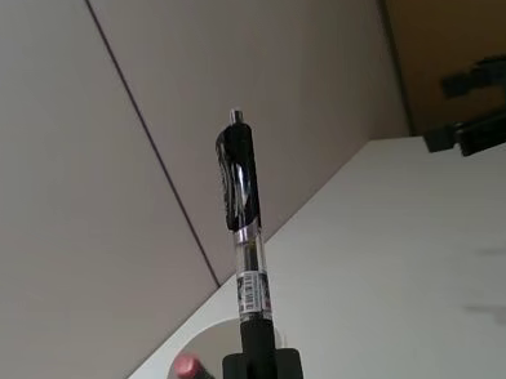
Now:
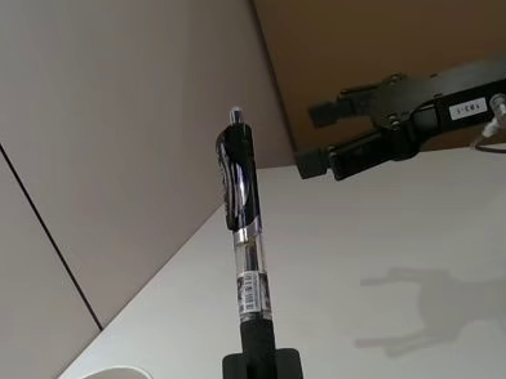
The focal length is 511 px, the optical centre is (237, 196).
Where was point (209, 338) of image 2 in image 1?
[319, 297]
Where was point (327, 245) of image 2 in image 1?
[443, 215]
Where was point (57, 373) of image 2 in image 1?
[181, 320]
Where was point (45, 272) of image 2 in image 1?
[172, 229]
